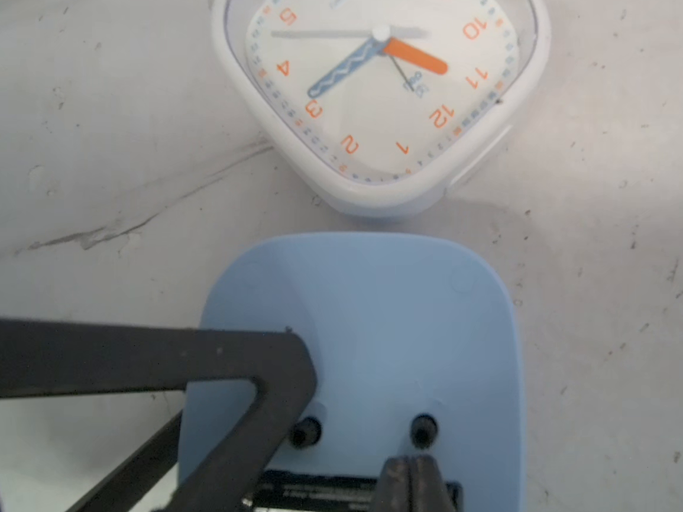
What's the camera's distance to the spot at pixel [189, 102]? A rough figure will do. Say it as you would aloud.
eighteen centimetres

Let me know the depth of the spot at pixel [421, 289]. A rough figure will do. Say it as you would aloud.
ten centimetres

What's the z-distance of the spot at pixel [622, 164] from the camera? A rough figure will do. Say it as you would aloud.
thirteen centimetres

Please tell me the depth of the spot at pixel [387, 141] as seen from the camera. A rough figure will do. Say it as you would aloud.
thirteen centimetres

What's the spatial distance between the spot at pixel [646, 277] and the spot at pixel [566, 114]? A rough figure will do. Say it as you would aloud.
six centimetres

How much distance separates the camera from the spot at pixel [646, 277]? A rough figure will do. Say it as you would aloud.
twelve centimetres

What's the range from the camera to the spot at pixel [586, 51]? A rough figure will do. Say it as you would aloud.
fourteen centimetres

